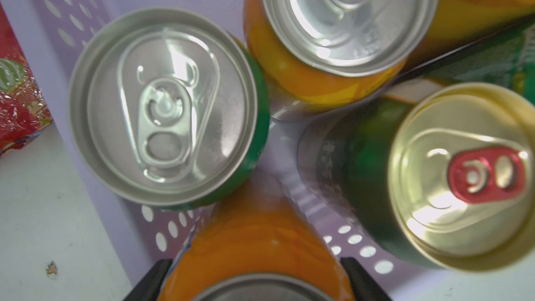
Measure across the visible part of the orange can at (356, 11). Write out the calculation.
Actual span ≈ 6.3 cm
Edge pixels: (244, 11), (434, 11)
Span in pixels = 434 − 244 = 190 px
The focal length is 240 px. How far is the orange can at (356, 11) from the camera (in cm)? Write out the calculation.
Distance = focal length × actual span / span in pixels = 240 × 6.3 / 190 = 8.0 cm
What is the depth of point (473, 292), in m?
0.19
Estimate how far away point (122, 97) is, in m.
0.07
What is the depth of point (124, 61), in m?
0.07
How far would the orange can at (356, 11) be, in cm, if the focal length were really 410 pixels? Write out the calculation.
Distance = focal length × actual span / span in pixels = 410 × 6.3 / 190 = 13.6 cm
